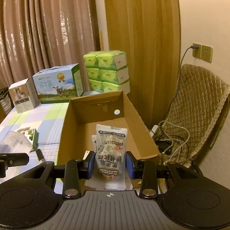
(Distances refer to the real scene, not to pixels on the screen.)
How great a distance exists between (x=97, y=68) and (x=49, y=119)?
0.379 metres

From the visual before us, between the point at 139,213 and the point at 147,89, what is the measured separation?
0.917m

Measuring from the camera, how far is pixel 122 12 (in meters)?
0.610

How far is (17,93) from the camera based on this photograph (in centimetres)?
63.8

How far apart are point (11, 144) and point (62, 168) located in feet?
0.461

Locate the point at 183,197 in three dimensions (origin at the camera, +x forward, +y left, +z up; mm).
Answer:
(48, -33, -38)

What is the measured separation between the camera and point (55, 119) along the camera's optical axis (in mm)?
613

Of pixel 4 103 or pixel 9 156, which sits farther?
pixel 4 103

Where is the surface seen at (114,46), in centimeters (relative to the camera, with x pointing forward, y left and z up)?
(72.0, -0.1, 41.2)

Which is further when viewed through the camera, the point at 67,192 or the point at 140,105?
the point at 140,105

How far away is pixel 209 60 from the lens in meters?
0.540

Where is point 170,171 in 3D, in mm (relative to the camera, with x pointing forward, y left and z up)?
(76, -37, -37)

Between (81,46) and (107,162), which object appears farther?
(81,46)

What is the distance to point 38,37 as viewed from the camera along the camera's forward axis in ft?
3.902

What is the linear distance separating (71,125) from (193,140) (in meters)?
0.655

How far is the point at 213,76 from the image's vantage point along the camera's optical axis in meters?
0.496

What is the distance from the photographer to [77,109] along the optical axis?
516 mm

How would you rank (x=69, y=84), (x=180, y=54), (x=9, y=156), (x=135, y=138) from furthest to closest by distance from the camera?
(x=180, y=54)
(x=69, y=84)
(x=135, y=138)
(x=9, y=156)

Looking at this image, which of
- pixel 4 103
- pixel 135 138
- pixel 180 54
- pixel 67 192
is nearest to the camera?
pixel 67 192

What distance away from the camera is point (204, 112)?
0.586m

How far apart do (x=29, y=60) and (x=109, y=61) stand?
1.319 metres

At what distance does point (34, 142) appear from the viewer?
455 millimetres

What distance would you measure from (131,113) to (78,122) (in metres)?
0.234
